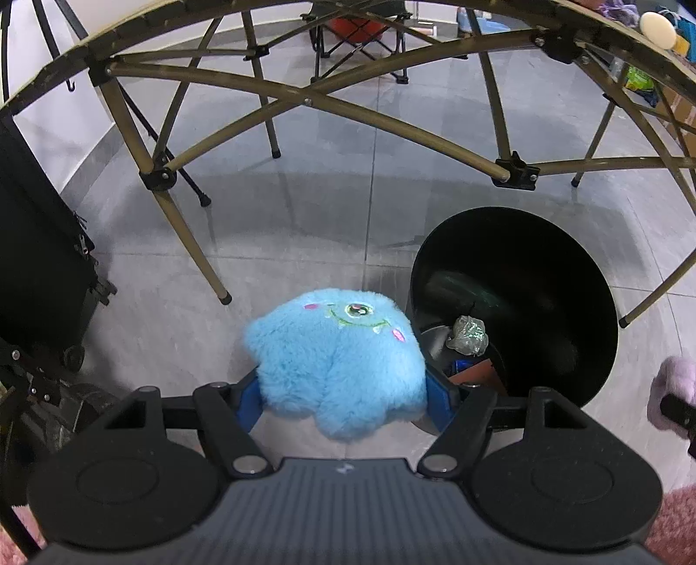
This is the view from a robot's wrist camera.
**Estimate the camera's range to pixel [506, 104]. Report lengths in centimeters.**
Approx. 92.9 cm.

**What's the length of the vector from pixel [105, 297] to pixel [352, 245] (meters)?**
Approx. 0.566 m.

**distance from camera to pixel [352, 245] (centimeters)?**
Approx. 63.0 cm.

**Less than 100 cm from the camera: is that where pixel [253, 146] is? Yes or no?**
Yes.

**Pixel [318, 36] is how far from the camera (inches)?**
Approx. 36.2 in.

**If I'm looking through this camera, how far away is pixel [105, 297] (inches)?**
Approx. 23.0 in.

